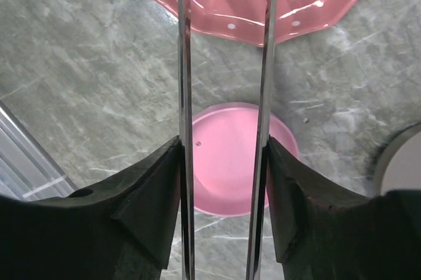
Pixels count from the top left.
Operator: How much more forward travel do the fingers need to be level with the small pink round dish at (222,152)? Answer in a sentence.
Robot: It's 2.1 inches.
